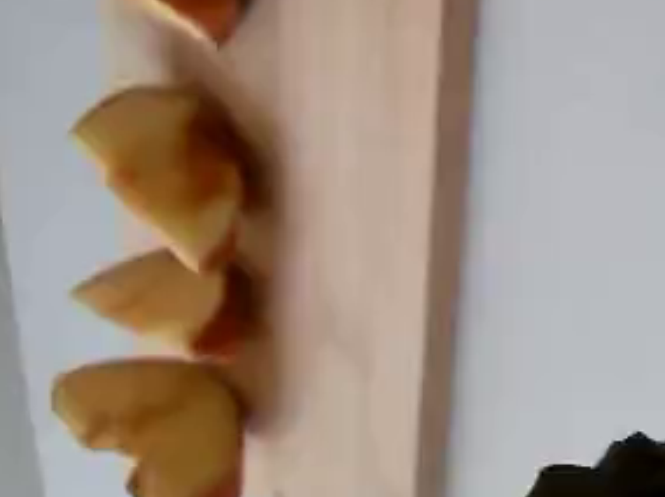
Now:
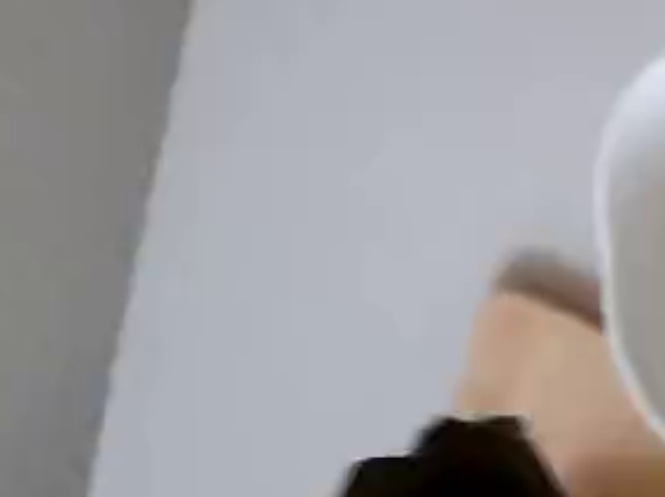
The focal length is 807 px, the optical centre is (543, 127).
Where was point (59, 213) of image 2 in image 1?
out of view
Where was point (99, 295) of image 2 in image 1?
out of view
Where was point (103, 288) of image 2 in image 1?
out of view
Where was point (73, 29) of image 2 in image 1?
out of view
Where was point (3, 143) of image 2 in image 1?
out of view
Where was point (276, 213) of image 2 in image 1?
out of view
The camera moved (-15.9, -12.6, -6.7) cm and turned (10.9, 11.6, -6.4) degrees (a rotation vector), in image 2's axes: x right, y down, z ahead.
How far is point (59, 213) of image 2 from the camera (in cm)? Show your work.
Same point in image 1: out of view, so can't triangulate
Depth by eye ≈ 37.8 cm
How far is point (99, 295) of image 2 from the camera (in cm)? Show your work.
Same point in image 1: out of view, so can't triangulate
Depth by eye ≈ 40.4 cm
